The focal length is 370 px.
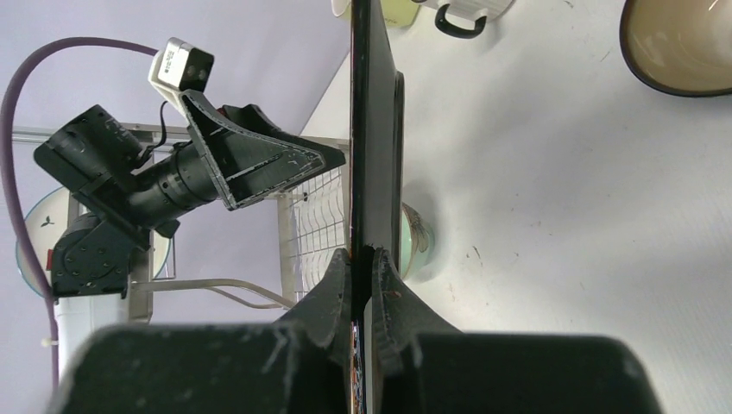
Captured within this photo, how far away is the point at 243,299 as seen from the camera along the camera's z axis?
3.040 feet

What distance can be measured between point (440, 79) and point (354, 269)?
0.435m

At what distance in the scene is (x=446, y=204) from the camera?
0.480 m

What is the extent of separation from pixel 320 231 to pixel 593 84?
598 mm

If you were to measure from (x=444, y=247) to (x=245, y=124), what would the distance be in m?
0.282

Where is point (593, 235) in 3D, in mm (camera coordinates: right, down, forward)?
(190, 21, 310)

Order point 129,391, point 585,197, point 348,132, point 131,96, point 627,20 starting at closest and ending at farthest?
point 129,391, point 627,20, point 585,197, point 348,132, point 131,96

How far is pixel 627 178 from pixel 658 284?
0.081 metres

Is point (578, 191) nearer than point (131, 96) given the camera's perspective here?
Yes

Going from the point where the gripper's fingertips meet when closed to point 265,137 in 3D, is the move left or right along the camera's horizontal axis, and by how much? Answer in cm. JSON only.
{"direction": "left", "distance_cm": 8.0}

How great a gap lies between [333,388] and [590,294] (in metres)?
0.320

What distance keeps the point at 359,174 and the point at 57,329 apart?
0.408 meters

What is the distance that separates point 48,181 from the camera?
2.685 ft

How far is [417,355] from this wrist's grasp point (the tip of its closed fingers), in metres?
0.117

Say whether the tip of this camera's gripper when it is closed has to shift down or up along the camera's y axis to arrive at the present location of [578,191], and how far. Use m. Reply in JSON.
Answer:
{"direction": "up", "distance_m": 0.035}

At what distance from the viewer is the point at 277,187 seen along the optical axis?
0.313m

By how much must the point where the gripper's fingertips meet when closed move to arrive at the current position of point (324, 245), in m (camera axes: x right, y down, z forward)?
(-0.090, 0.057, 0.650)

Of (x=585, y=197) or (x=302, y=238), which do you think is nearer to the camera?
(x=585, y=197)

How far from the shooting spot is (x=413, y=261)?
45.4 cm

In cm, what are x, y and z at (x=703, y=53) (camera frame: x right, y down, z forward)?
(21.5, -10.0, 23.6)

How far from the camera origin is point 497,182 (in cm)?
40.1

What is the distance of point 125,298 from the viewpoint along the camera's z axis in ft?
1.201

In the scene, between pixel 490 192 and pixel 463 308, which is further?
pixel 463 308

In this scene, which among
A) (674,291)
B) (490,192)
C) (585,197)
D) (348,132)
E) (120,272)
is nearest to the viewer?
(674,291)

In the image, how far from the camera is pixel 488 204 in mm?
413

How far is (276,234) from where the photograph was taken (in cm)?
102.2

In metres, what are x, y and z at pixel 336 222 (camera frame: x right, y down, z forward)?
(-0.062, 0.025, 0.751)
